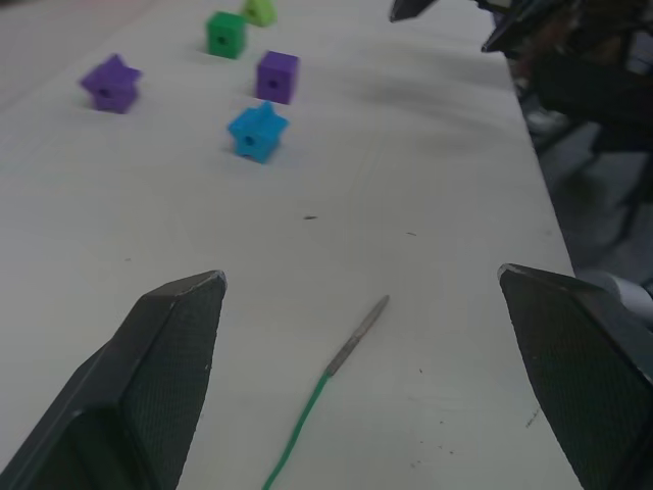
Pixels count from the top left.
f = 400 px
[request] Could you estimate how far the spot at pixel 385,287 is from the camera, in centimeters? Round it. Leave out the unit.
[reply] 22
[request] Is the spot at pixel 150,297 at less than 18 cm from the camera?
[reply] Yes
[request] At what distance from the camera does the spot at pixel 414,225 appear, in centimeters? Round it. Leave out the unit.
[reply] 25
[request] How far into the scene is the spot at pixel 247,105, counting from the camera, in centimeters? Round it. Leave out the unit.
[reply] 32
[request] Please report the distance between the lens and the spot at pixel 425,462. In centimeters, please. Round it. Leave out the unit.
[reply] 16
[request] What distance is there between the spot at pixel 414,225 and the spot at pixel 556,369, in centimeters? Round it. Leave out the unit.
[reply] 18
